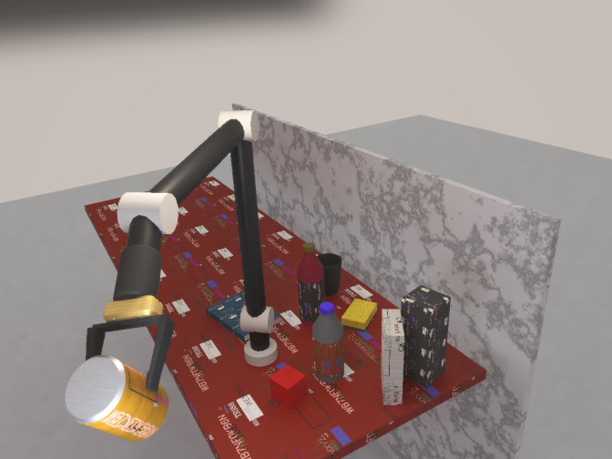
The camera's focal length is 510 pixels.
(1) How far would I have to move to get from the cup @ (x=331, y=272) to the box @ (x=424, y=334) in a straight line in meters? A rough figure will do.
Solution: 0.41 m
(2) From where the camera is, is the box @ (x=424, y=334) the more distant one compared to the can @ (x=115, y=399)? Write 1 for yes and 0 for no.
Solution: 1
(3) Let me know the depth of the cup @ (x=331, y=272). (Unit: meters) A rough figure will do.
Solution: 1.41 m
(4) Taking depth into account, what's the distance between the spot at (x=149, y=386) and the can @ (x=115, y=399) in meters? A rough figure will do.
Solution: 0.05 m
(5) The spot at (x=3, y=453) or the spot at (x=376, y=289), which one's closer?
Solution: The spot at (x=376, y=289)
(6) At what distance from the camera does the spot at (x=331, y=398) appear in meters? A rough figure will do.
Solution: 1.09 m
